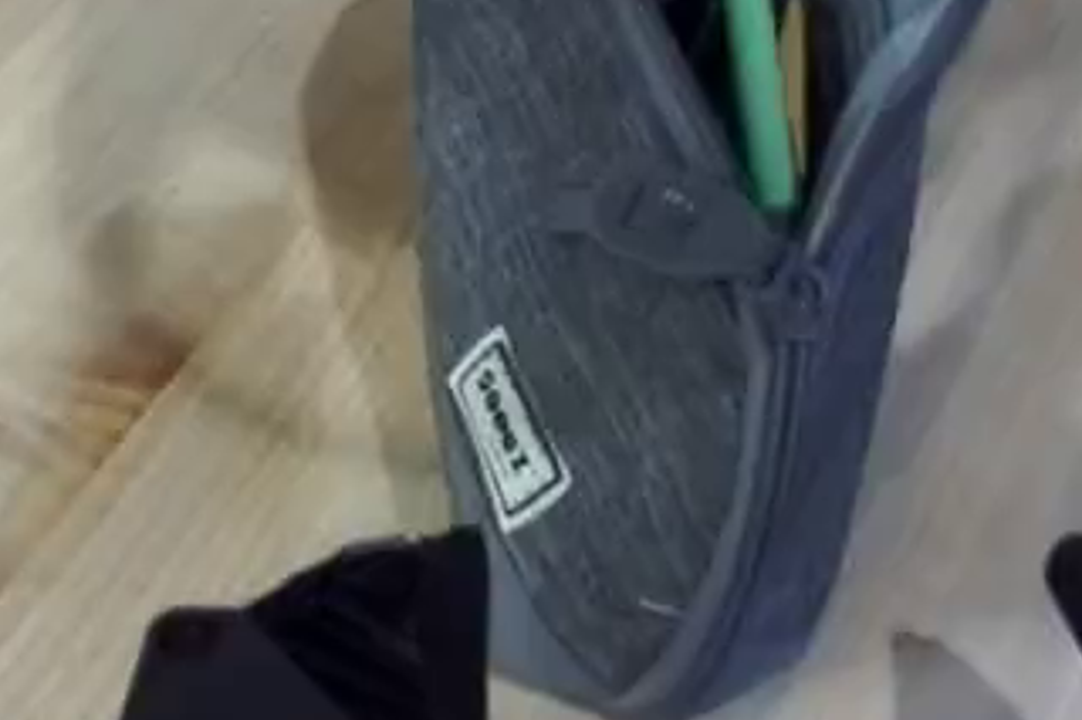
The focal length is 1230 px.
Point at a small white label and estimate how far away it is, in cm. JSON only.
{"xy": [522, 468], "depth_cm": 24.0}
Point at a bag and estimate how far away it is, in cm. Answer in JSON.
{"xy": [657, 322], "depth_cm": 21.2}
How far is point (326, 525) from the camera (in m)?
0.281
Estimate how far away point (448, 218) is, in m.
0.254
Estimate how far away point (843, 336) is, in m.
0.222
